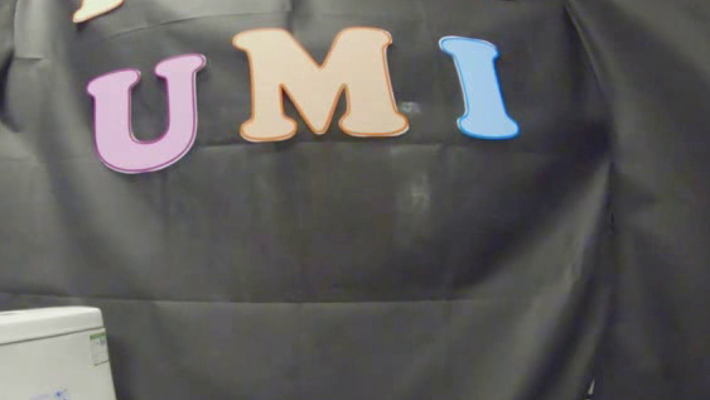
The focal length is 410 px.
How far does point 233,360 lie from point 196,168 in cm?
46.9

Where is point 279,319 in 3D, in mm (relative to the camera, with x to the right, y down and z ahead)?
(-149, 276, 790)

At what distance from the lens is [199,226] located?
80.9 cm

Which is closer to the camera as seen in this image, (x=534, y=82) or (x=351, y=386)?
(x=351, y=386)

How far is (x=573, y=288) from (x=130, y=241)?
39.64 inches

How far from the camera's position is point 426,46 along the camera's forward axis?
2.963 ft

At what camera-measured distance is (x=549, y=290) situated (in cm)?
86.5

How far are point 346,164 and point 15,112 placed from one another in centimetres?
85.7

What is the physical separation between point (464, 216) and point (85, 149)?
2.841 ft

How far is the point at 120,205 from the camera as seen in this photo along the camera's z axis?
2.616 ft

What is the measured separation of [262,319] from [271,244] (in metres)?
0.179

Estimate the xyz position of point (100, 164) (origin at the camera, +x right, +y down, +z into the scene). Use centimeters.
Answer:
(-56.2, -11.8, 80.8)

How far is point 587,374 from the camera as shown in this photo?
0.814 metres

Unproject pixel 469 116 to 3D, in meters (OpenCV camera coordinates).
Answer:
(0.260, -0.218, 0.885)

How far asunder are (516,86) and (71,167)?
106.9 cm

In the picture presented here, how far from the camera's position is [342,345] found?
0.797m

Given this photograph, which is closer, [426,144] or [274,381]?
[274,381]

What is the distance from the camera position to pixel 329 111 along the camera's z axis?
0.839 m

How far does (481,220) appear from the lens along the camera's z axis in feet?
2.840

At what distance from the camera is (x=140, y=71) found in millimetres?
841
